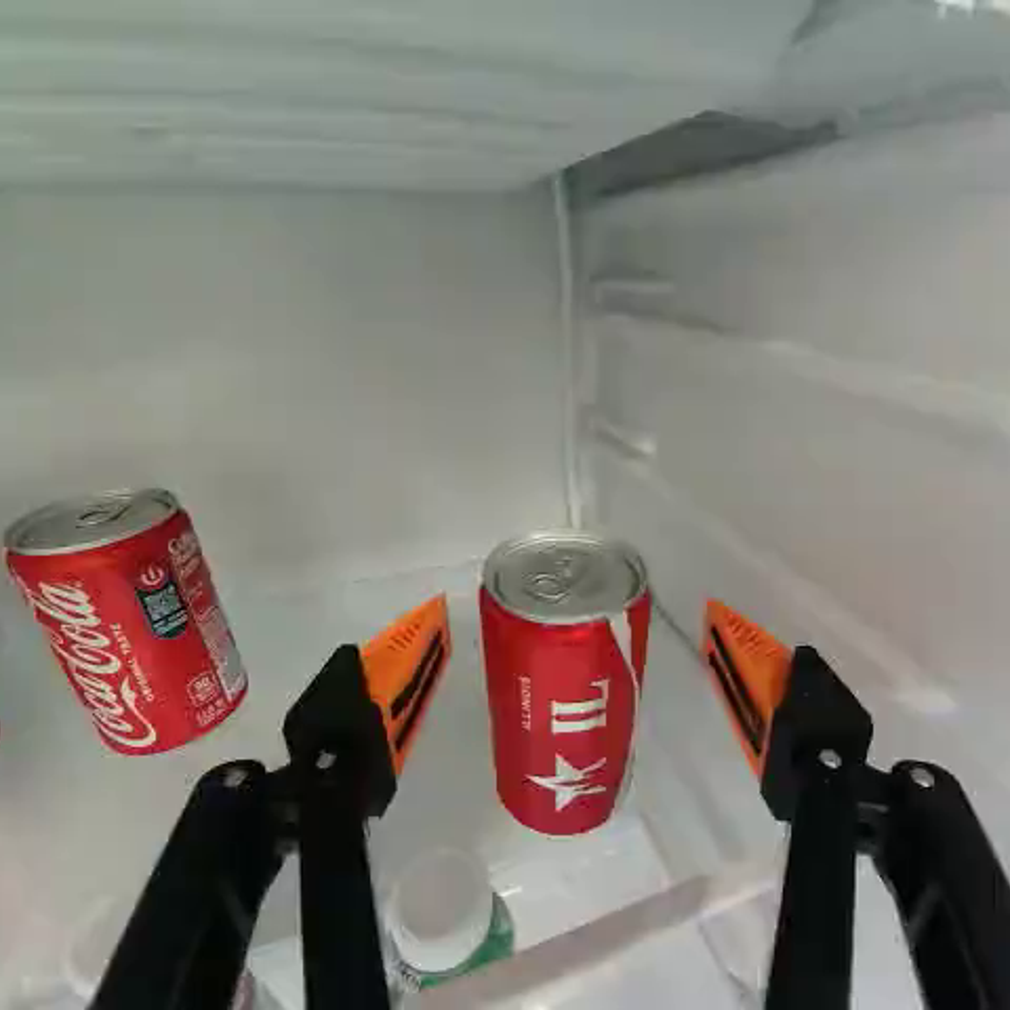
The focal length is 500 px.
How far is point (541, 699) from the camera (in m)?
0.15
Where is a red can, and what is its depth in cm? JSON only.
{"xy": [562, 705], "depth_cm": 15.5}
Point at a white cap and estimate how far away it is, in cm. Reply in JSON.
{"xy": [442, 912], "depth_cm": 19.3}
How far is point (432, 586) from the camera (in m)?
0.38
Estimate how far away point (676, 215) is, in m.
0.23
